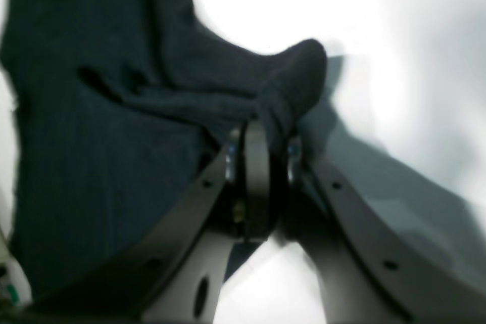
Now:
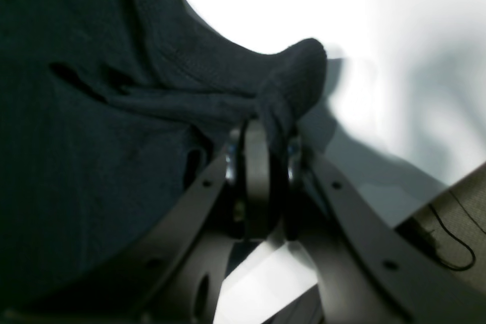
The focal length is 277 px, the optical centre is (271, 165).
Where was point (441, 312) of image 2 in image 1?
on the gripper
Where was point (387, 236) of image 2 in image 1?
on the gripper
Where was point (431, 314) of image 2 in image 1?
on the gripper
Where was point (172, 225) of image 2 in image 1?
on the gripper
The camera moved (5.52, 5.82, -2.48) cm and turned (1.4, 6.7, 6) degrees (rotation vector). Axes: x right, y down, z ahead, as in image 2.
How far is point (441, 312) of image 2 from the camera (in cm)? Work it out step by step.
Match in image 1: it moves with the camera, so can't triangulate
Depth ≈ 4.6 cm
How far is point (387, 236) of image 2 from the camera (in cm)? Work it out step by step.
Match in image 1: it moves with the camera, so can't triangulate
Depth ≈ 6.5 cm
